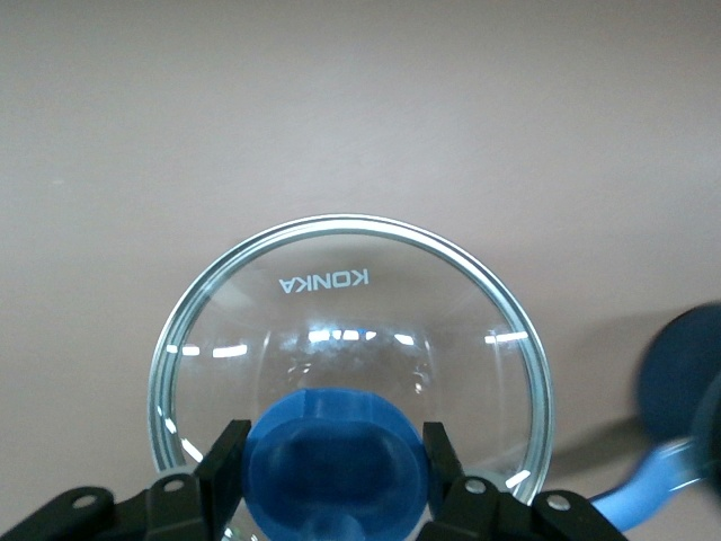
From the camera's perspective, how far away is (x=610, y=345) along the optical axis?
376 millimetres

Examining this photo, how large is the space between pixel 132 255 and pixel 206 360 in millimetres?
173

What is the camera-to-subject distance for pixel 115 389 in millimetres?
371

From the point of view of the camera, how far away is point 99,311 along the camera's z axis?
36.3 centimetres

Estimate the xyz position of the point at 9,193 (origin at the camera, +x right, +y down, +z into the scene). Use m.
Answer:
(-0.285, -0.066, 0.349)

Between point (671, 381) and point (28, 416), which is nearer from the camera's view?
point (671, 381)

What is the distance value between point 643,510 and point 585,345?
0.417ft

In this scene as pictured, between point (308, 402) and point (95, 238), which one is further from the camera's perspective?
point (95, 238)

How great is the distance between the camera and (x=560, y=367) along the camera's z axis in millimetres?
378

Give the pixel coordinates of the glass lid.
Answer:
(349, 327)

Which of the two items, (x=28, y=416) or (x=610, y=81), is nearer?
(x=610, y=81)

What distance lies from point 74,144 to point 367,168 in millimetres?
234

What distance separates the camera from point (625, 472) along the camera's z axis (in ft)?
1.290

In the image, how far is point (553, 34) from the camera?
0.339 meters

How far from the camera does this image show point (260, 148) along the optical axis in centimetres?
34.7

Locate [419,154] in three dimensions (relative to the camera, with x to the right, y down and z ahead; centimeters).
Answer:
(4.5, -9.7, 35.0)

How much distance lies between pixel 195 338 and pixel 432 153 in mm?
229

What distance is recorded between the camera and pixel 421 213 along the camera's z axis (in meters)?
0.357
